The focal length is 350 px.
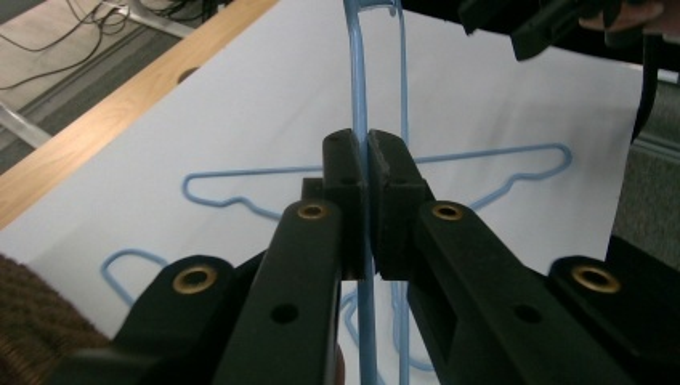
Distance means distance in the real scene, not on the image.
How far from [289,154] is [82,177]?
0.224 metres

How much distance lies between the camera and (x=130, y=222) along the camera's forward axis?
335 millimetres

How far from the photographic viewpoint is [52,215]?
344 millimetres

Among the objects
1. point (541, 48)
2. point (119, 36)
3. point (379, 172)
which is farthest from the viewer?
point (119, 36)

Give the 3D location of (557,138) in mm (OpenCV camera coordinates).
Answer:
(230, -56, 362)

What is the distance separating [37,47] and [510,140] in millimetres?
2182

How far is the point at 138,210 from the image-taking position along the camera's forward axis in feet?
1.120

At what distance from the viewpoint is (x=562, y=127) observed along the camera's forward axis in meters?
0.370

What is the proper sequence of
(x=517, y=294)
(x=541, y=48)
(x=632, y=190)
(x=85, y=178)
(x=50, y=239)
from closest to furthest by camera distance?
1. (x=517, y=294)
2. (x=541, y=48)
3. (x=50, y=239)
4. (x=85, y=178)
5. (x=632, y=190)

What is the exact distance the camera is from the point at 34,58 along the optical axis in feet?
5.288

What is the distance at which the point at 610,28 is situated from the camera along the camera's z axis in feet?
0.877

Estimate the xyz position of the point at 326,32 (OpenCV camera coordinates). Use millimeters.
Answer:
(-17, -227, 493)

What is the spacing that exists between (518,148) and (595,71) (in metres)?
0.170

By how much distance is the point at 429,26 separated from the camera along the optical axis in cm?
48.6

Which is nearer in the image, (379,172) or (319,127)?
(379,172)

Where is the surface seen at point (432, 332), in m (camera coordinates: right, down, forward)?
(0.021, 0.031, 0.076)

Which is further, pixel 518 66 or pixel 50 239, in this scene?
pixel 518 66

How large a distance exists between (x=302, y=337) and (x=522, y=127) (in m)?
0.393

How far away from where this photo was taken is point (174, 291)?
60 mm

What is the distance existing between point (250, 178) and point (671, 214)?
123.6 centimetres

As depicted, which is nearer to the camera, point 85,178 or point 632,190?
point 85,178

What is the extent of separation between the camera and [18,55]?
1633 mm

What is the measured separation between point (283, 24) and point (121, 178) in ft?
1.025
